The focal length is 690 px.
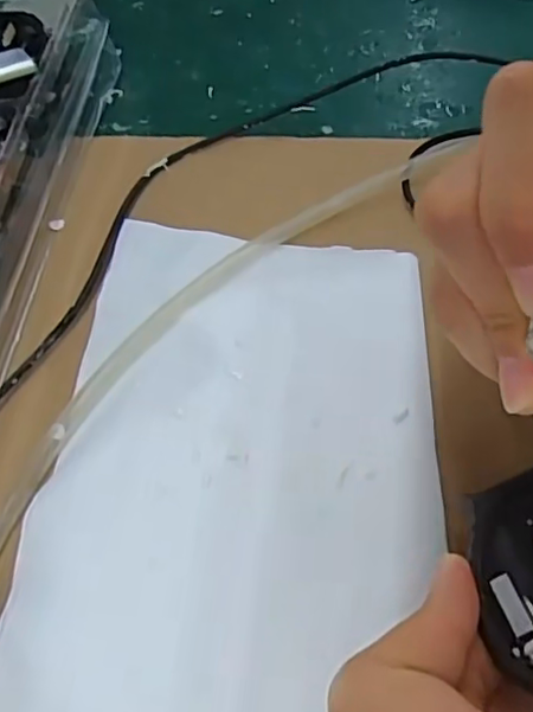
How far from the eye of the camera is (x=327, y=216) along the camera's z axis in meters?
0.254

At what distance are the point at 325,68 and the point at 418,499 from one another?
0.204 meters

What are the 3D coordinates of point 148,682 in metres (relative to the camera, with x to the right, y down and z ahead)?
(-0.027, 0.077, 0.194)

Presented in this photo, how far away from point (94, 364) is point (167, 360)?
2.4 centimetres

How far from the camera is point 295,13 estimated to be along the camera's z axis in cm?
32.9

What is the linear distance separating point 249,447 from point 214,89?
0.175 m

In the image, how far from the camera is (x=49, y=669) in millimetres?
196

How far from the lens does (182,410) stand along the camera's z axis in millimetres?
228

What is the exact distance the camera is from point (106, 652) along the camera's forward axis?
0.648ft

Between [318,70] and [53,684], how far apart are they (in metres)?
0.249

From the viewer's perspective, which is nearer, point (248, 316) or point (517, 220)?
point (517, 220)

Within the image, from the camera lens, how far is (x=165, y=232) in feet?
0.864

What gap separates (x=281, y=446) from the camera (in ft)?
0.713

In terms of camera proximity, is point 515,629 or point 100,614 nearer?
point 515,629

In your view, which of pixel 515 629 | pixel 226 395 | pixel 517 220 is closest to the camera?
pixel 517 220

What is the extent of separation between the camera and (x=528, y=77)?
0.116m

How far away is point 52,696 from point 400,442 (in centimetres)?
10.5

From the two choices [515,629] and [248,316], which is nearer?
[515,629]

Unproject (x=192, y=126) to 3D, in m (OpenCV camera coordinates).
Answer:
(-0.033, -0.103, 0.302)

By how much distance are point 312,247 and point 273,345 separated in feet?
0.138

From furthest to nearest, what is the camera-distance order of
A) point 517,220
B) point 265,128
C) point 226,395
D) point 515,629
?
point 265,128 > point 226,395 > point 515,629 > point 517,220

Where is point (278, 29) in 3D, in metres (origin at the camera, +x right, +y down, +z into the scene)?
(0.005, -0.164, 0.326)

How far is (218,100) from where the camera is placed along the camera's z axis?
0.306 metres
